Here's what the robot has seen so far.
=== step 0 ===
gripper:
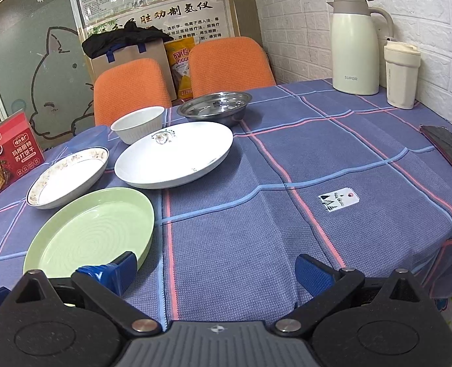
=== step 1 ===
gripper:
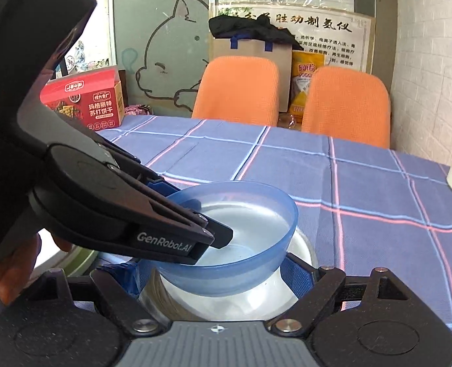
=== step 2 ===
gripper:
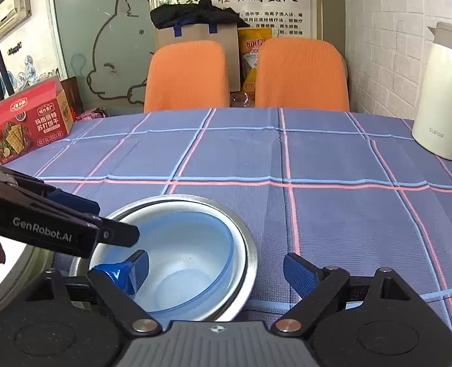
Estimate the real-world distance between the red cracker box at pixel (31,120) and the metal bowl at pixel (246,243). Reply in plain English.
Just about 0.602 metres.
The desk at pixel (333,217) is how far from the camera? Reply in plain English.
It's about 0.240 metres away.
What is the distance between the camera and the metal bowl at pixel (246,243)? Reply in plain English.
0.148 metres or so.
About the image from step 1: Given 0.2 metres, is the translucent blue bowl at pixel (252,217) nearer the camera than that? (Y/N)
Y
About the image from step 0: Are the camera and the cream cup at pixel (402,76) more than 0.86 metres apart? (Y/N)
N
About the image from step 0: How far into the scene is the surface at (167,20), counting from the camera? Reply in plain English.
About 1.175 metres from the camera.
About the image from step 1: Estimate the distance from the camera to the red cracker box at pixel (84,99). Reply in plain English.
Somewhere near 0.509 metres.
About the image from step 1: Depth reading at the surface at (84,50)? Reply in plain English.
About 1.631 metres from the camera.
